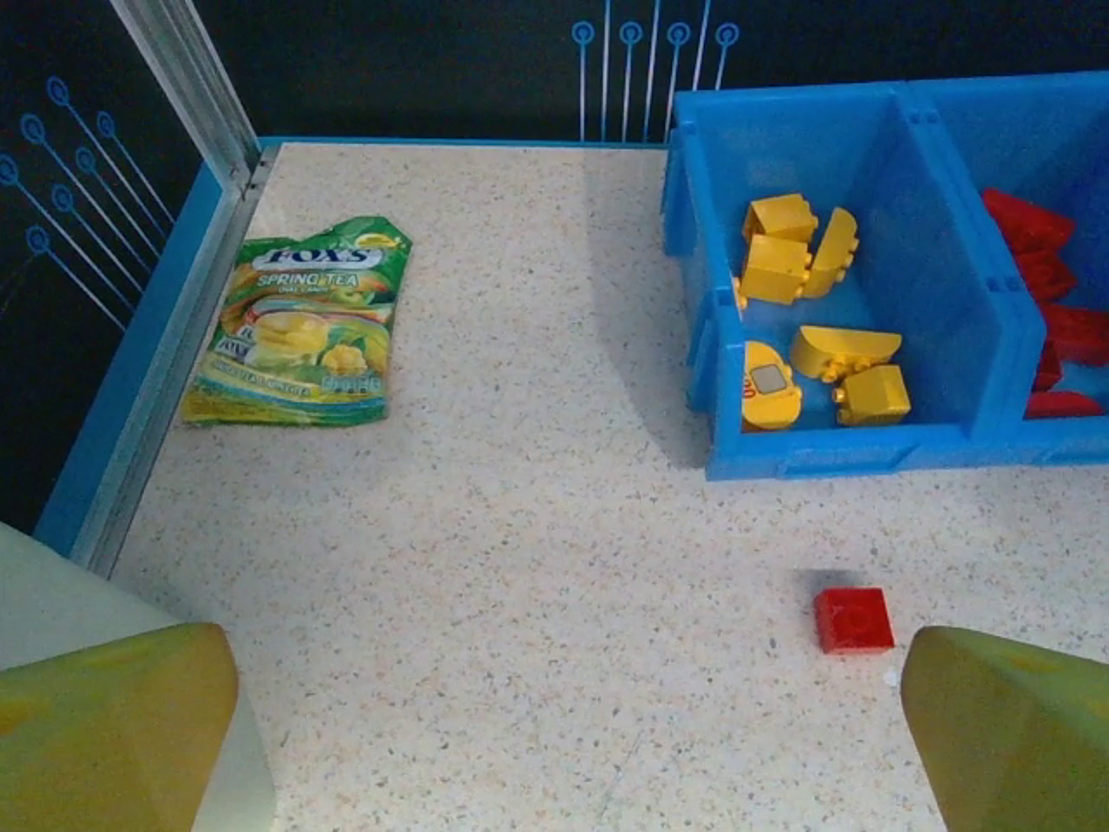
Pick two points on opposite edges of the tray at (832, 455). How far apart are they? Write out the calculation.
Actual span ≈ 24.5 cm
Edge pixels: (882, 83), (900, 468)
Span in the image = √((900 - 882)² + (468 - 83)²) = 385 px
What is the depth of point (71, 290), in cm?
45.4
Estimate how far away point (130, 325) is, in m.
0.511
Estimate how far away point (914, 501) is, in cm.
41.1
